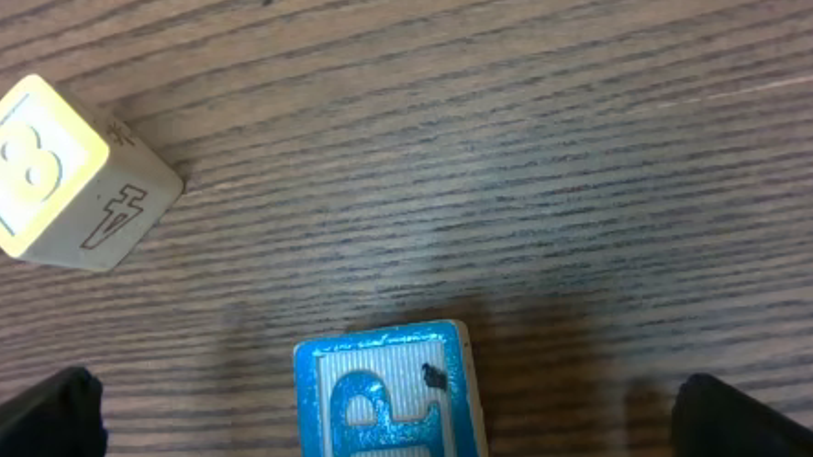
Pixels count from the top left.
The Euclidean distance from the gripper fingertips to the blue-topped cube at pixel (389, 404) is 0.5 cm.
